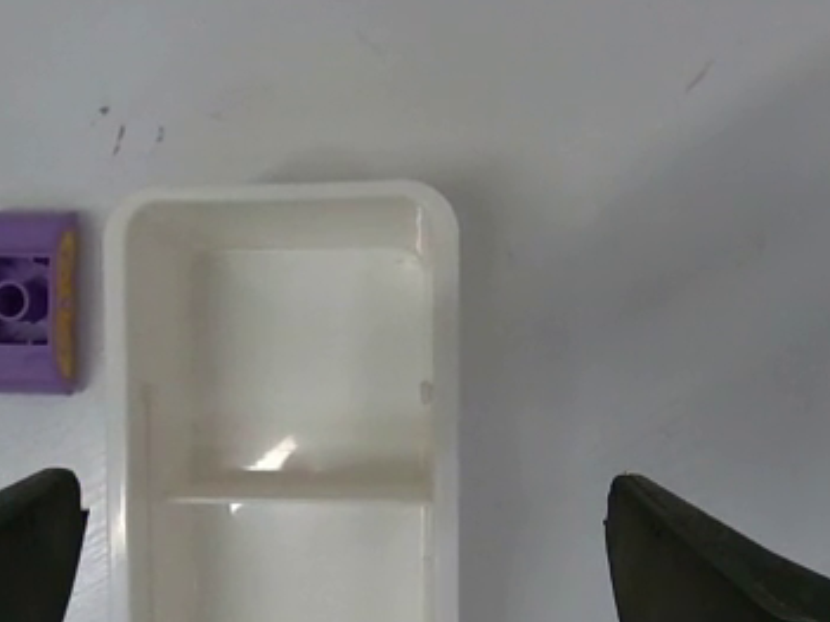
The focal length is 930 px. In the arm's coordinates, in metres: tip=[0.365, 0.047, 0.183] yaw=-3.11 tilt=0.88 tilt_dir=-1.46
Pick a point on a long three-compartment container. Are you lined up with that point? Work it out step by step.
Long three-compartment container: pixel (441, 528)
Going straight down, the gripper lands at: (410, 434)
Gap right in the image ≈ 0.012 m
Gap up in the image ≈ -0.022 m
Image right, in the arm's axes = (cos(yaw), sin(yaw)) = (cos(-3.11), sin(-3.11)) = (-1.000, -0.032)
Image up, in the arm's axes = (-sin(yaw), cos(yaw)) = (0.032, -1.000)
Move = gap right * image right + gap up * image up = 0.012 * (-1.000, -0.032) + (-0.022) * (0.032, -1.000) = (-0.013, 0.022) m
Goal = tip + move = (0.365, 0.047) + (-0.013, 0.022) = (0.352, 0.069) m
Length of the move = sqrt((-0.013)^2 + 0.022^2) = 0.026 m
Lined up (within 0.02 m)? 0.026 >= 0.02, so no
